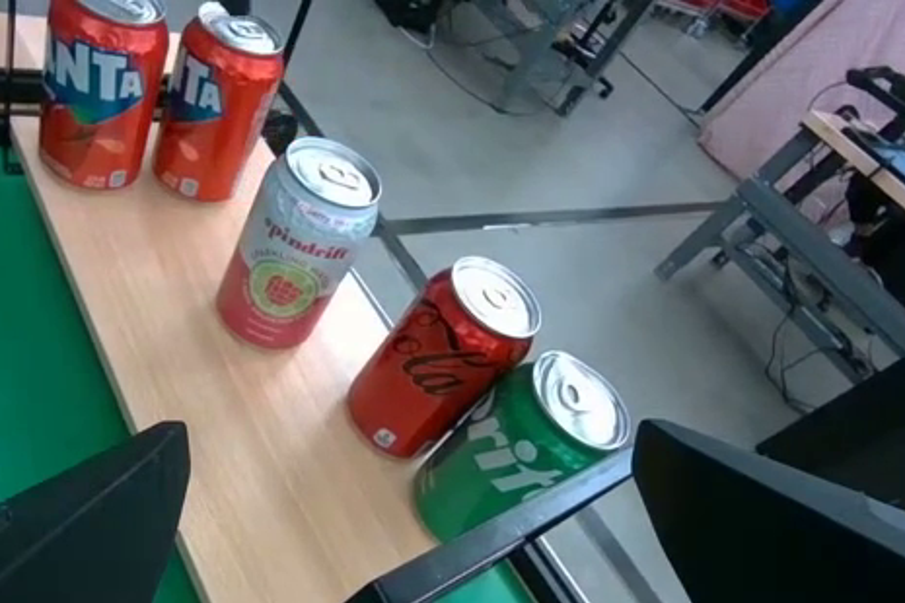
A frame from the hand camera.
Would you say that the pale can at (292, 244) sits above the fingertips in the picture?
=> Yes.
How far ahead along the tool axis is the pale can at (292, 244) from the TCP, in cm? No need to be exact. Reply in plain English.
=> For the fingertips to be even with the pale can at (292, 244), the arm must advance 23 centimetres.
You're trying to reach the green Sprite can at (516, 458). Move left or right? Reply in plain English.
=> Relative to the end effector, the green Sprite can at (516, 458) falls on the right.
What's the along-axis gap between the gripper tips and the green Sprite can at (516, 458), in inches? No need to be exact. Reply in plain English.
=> The green Sprite can at (516, 458) lies ahead of the gripper tips, along the gripper axis, by 7 inches.
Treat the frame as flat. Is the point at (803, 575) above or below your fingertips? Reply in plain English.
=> The point at (803, 575) appears below the fingertips in the frame.
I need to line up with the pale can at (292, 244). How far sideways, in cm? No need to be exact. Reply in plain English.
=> To line the gripper up with the pale can at (292, 244), it needs to move 5 centimetres to the left.
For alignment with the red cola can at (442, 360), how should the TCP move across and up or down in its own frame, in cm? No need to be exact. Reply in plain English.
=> To line the gripper up with the red cola can at (442, 360) in its own frame, it should move 3 centimetres to the right and 7 centimetres down.
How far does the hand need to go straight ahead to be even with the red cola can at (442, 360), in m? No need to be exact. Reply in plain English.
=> The red cola can at (442, 360) lies ahead of the gripper tips, along the gripper axis, by 0.21 metres.
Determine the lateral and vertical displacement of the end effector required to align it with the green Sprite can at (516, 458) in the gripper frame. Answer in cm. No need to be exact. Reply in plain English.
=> The in-plane displacement from the gripper axis to the green Sprite can at (516, 458) amounts to 6 centimetres to the right and 10 centimetres down.
